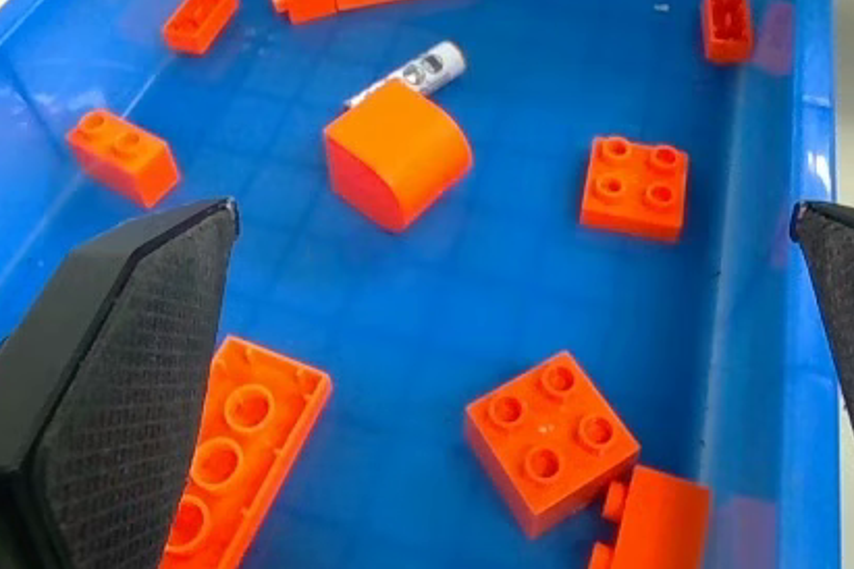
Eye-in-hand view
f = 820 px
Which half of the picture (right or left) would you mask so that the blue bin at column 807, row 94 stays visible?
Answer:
Left.
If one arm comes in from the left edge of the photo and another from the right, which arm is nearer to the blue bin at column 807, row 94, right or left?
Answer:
Right.
